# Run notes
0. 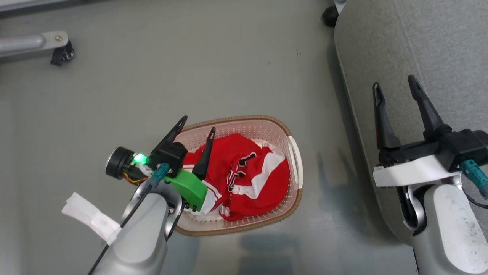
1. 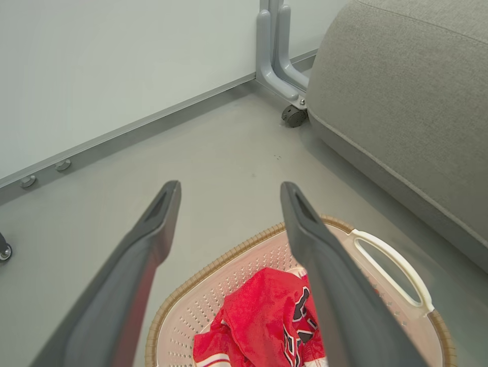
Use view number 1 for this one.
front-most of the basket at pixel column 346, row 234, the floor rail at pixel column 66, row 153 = The basket
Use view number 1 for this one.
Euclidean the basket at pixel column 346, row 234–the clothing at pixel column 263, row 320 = 14.9 centimetres
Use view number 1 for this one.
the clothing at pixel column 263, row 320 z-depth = 31.4 centimetres
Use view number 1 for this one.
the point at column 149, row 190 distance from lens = 53.3 centimetres
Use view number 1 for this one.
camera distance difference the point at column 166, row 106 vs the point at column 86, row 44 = 18.7 centimetres
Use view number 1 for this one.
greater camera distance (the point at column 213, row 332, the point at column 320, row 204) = The point at column 320, row 204
